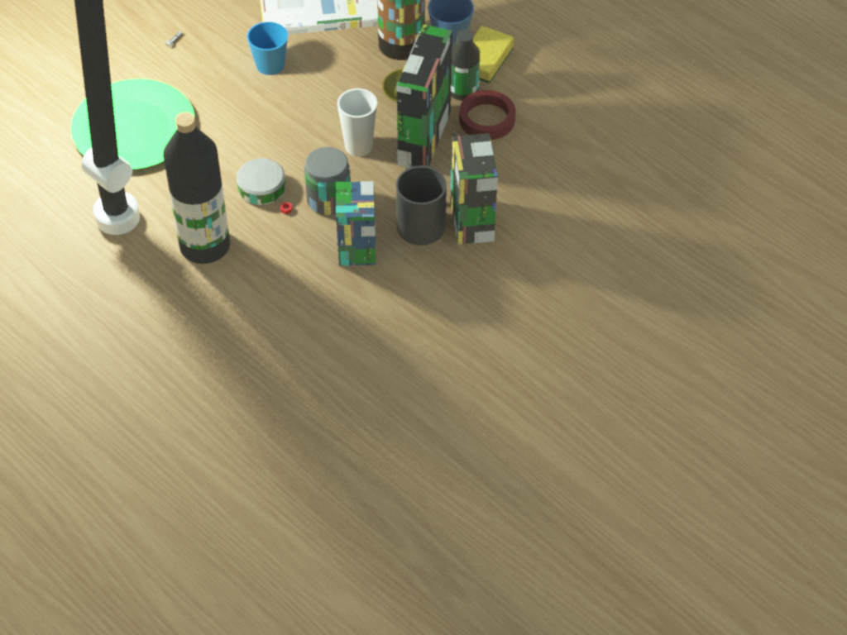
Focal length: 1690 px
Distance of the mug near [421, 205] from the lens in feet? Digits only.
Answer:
9.3
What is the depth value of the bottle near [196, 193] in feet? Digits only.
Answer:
9.0
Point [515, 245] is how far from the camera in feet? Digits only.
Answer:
9.5
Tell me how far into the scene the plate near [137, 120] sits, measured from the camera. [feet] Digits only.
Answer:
10.1
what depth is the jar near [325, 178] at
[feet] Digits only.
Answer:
9.4
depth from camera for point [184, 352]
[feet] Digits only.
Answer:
9.1
